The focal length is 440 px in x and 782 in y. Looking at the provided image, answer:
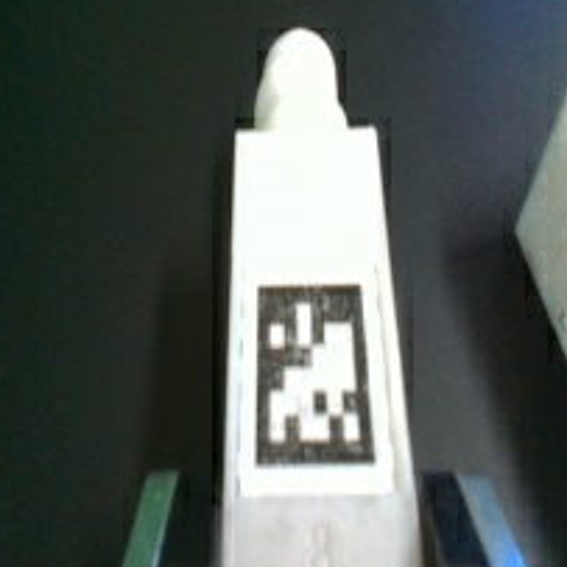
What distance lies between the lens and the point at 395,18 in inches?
6.00

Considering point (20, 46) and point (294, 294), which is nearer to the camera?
point (294, 294)

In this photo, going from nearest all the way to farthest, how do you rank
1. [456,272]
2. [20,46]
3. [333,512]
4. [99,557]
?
[333,512] → [99,557] → [456,272] → [20,46]

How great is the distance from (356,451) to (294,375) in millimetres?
13

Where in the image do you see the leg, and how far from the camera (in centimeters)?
[308, 269], 7.6 centimeters

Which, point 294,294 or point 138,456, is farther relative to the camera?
point 138,456

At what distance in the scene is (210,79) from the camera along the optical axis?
144 mm

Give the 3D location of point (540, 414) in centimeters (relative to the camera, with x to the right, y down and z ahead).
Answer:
(6.1, 1.8, 10.6)

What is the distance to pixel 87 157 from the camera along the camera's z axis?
0.13 meters

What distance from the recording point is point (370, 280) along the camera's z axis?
75 millimetres

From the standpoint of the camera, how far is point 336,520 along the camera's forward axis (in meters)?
0.06

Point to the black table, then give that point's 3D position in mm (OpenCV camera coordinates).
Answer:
(79,213), at (-58, -11, 126)

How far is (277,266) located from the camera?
0.249 ft

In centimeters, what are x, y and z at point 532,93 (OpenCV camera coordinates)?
(7.9, -3.4, 14.0)

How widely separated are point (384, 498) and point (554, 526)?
0.188 ft

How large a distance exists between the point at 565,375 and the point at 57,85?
0.507ft

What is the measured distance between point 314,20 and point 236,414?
0.339 ft

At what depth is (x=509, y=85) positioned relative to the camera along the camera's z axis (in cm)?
14.1

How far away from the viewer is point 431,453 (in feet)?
0.34
